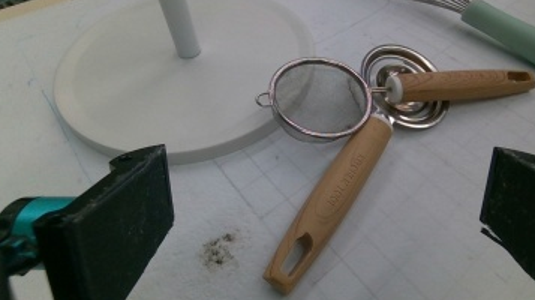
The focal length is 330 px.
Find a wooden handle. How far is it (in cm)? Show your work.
Pixel: (484, 84)
Edges: (466, 70), (467, 97)
Size in pixels = sqrt((467 - 466)^2 + (97 - 70)^2) = 27 px
Real size: about 2.0 cm
Depth = focal length * real size / size in pixels = 330 * 2.0 / 27 = 24.4 cm
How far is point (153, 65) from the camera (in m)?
0.26
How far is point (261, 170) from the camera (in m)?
0.21
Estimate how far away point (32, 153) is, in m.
0.22
